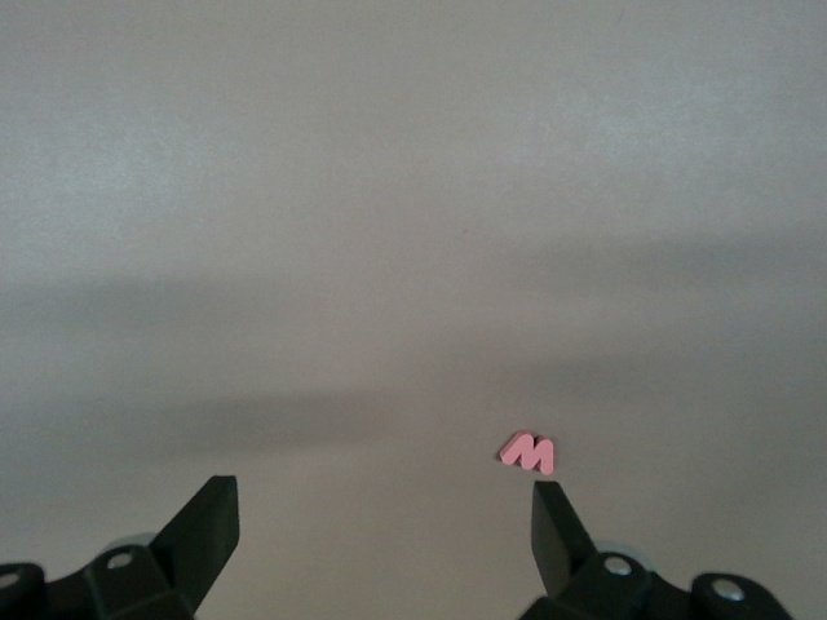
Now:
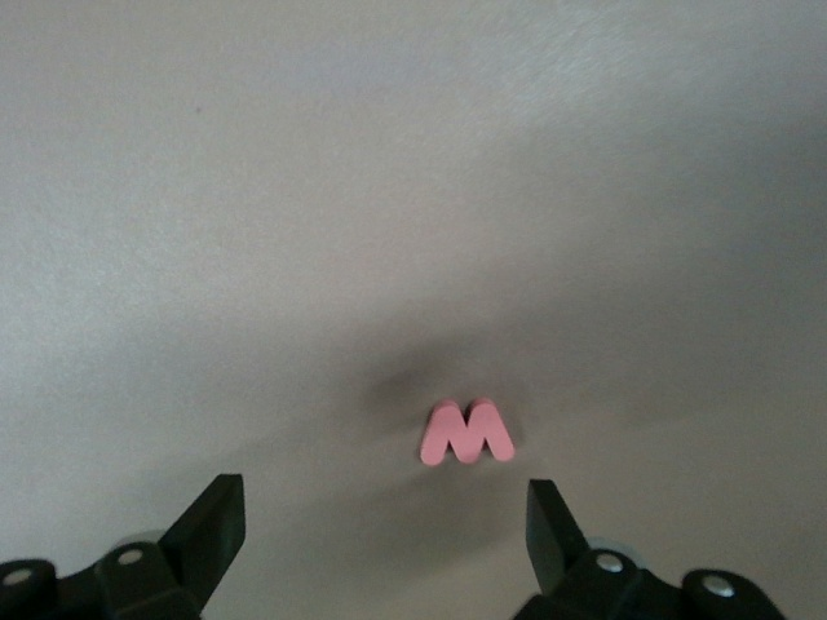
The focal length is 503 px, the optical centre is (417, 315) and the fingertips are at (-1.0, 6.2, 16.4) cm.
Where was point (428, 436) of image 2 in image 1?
[507, 447]
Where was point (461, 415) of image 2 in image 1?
[533, 441]
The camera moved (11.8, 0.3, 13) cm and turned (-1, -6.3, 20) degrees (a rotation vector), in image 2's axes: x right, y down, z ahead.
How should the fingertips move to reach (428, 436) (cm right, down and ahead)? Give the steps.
In image 1: (507, 447)
Lens distortion: small
With the camera's turn undone = (507, 447) rotated by (1, 6.3, -20) degrees = (604, 392)
Shift in x = 604 - 428 = 176 px
Pixels from centre = 604 - 417 = 187 px
Depth = (focal length * move right - pixels from centre * move ahead) / shift = (503 * 11.8 - 187 * 13) / 176 = (5935.4 - 2431) / 176 = 3504.4 / 176 = 19.9 cm
Right of the camera = (x - centre x) * depth / focal length = (428 - 417) * 19.9 / 503 = 0.4 cm
Down from the camera = (y - centre y) * depth / focal length = (436 - 315) * 19.9 / 503 = 4.8 cm
Offset = (right, down, depth) - fingertips = (0.4, 4.8, 19.9) - (-1.0, 6.2, 16.4) = (1.4, -1.4, 3.5) cm
Between the fingers? no
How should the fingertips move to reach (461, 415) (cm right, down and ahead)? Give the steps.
In image 1: (533, 441)
Lens distortion: small
With the camera's turn undone = (533, 441) rotated by (1, 6.3, -20) degrees = (628, 378)
Shift in x = 628 - 461 = 167 px
Pixels from centre = 628 - 417 = 211 px
Depth = (focal length * move right - pixels from centre * move ahead) / shift = (503 * 11.8 - 211 * 13) / 167 = (5935.4 - 2743) / 167 = 3192.4 / 167 = 19.1 cm
Right of the camera = (x - centre x) * depth / focal length = (461 - 417) * 19.1 / 503 = 1.7 cm
Down from the camera = (y - centre y) * depth / focal length = (415 - 315) * 19.1 / 503 = 3.8 cm
Offset = (right, down, depth) - fingertips = (1.7, 3.8, 19.1) - (-1.0, 6.2, 16.4) = (2.7, -2.4, 2.7) cm
Between the fingers? no
